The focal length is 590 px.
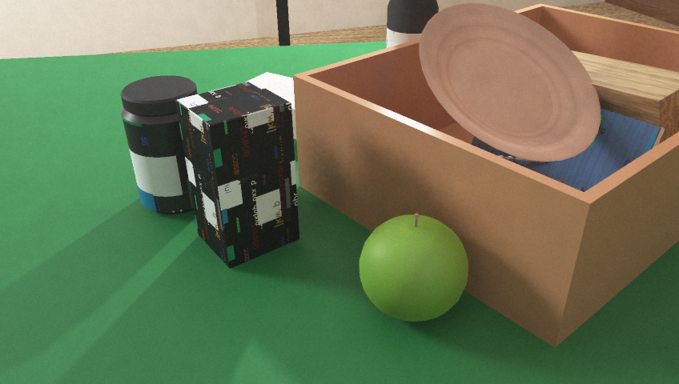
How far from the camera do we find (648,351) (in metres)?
0.408

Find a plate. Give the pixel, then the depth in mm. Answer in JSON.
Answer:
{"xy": [509, 82], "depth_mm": 534}

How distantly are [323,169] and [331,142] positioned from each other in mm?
35

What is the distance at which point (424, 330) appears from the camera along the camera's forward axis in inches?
16.90

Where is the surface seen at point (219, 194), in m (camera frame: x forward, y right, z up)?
(0.455, -0.093, -0.002)

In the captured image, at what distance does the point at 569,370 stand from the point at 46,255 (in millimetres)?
433

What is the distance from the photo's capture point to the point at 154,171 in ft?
1.758

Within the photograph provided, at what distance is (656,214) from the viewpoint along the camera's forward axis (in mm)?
445

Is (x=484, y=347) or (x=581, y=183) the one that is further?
(x=581, y=183)

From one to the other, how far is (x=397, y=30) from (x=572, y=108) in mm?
236

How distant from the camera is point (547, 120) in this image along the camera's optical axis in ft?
1.714

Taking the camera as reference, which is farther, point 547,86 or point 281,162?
point 547,86

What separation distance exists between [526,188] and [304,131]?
24.7 cm

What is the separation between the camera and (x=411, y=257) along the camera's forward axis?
396mm

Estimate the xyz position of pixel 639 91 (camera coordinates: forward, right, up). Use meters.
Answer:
(0.505, 0.258, 0.087)

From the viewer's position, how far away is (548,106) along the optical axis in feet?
1.748

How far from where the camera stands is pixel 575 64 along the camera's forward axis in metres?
0.552

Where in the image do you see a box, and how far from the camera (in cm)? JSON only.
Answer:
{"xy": [241, 170], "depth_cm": 45.8}

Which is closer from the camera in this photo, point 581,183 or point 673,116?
point 673,116

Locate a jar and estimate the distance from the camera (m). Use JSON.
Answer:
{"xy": [158, 142], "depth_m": 0.520}
